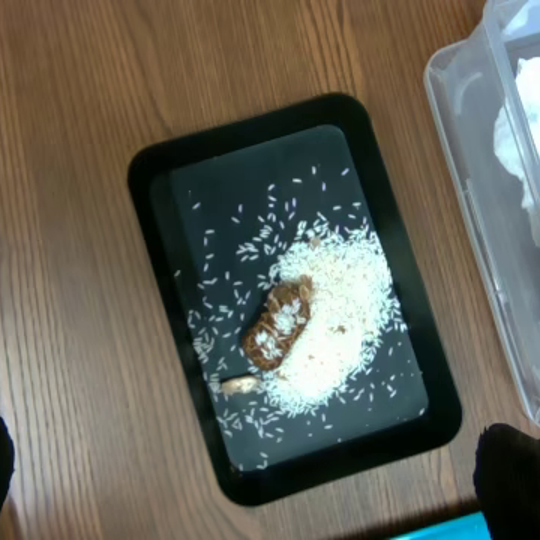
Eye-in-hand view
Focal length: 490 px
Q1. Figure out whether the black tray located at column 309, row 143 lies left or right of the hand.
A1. right

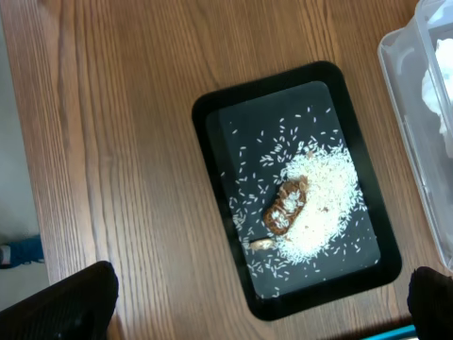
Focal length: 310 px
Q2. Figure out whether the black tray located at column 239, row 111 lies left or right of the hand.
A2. left

